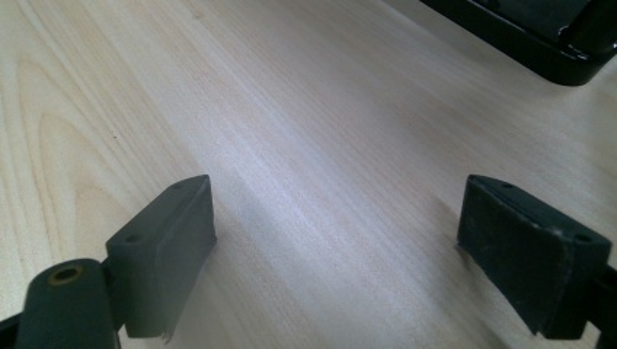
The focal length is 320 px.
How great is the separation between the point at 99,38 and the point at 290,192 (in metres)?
0.126

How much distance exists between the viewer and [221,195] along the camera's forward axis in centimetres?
11.0

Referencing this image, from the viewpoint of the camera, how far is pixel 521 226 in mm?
67

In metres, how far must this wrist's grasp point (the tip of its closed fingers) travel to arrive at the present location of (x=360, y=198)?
0.010

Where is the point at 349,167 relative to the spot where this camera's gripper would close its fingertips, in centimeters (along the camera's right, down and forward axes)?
(0.6, -0.9, 0.2)

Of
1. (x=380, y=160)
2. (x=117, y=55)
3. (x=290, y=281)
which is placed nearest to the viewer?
(x=290, y=281)

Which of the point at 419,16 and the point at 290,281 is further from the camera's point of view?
the point at 419,16

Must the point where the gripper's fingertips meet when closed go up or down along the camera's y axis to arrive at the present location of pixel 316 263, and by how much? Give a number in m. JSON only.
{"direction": "down", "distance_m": 0.021}

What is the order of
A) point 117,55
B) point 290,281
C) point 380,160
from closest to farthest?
point 290,281 < point 380,160 < point 117,55

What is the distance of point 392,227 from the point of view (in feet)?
0.340

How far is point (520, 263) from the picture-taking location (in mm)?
68

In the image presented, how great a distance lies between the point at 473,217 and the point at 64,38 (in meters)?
0.192

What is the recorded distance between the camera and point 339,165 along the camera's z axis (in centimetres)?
11.6

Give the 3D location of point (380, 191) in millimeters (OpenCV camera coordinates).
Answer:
(25, 6, 110)

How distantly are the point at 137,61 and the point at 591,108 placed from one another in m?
0.194

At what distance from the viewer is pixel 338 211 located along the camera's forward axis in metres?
0.107

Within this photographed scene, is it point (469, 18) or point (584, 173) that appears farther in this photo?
point (469, 18)

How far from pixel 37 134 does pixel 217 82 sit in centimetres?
7.4

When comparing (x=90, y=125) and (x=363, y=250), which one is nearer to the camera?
(x=363, y=250)

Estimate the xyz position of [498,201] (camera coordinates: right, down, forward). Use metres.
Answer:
(0.045, 0.006, 0.074)

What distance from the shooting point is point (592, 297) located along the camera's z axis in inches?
2.30

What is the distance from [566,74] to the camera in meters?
0.129

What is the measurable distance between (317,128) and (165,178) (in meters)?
0.059

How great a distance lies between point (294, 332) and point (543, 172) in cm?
10.2

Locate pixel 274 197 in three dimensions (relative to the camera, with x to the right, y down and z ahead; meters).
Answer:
(-0.012, 0.008, 0.110)

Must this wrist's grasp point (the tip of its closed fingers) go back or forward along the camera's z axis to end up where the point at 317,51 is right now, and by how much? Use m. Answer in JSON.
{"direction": "forward", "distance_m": 0.032}

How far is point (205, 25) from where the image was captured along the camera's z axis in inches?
6.11
